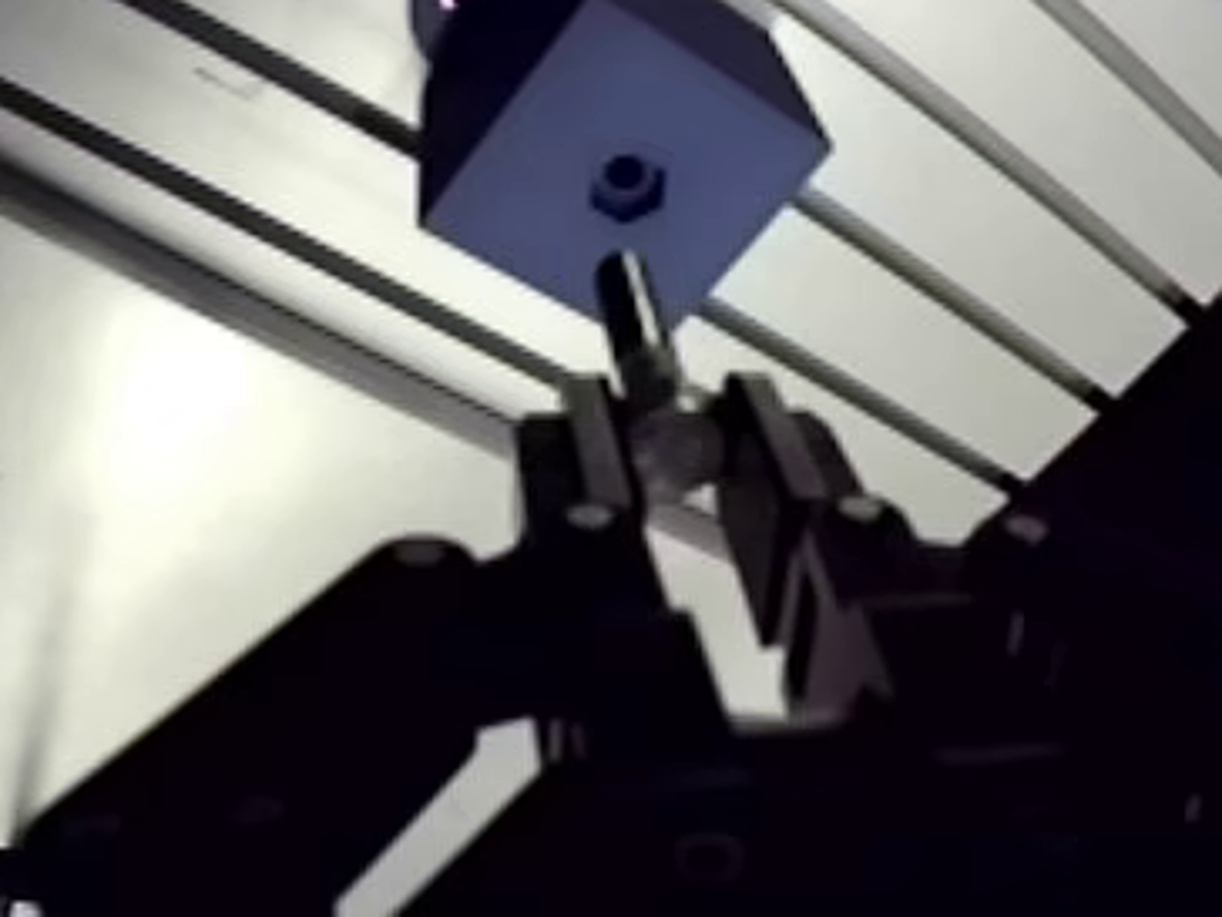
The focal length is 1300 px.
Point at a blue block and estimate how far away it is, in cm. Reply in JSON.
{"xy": [569, 58], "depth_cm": 29.1}
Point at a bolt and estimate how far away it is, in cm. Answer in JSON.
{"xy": [626, 320], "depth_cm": 19.3}
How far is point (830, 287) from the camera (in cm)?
41.3
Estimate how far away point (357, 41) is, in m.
0.364
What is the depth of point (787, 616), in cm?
14.3
